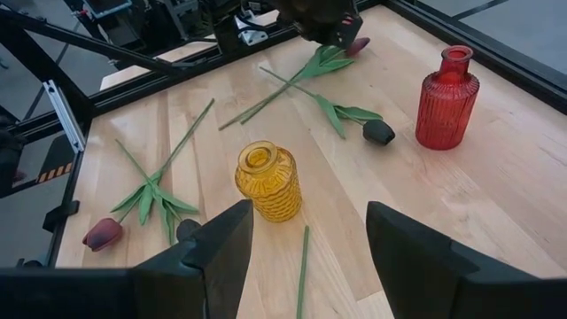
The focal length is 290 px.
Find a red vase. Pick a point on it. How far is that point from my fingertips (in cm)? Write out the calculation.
Where the fingertips would meet: at (313, 210), depth: about 10.9 cm
Red vase: at (449, 88), depth: about 31.7 cm
Ahead = object depth - fingertip depth = 31.7 - 10.9 = 20.8 cm
Right of the fingertips: about 17.2 cm
Down from the fingertips: about -9.9 cm
Straight-line distance = sqrt(ahead^2 + right^2 + down^2) = sqrt(20.8^2 + 17.2^2 + (-9.9)^2) = 28.7 cm
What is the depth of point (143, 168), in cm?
49.7
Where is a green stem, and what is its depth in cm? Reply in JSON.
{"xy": [306, 231], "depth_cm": 35.1}
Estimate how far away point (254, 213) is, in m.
0.385
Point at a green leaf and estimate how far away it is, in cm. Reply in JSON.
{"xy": [325, 105], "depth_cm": 48.1}
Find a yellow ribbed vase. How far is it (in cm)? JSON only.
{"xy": [267, 180], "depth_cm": 30.6}
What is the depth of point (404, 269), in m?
0.078
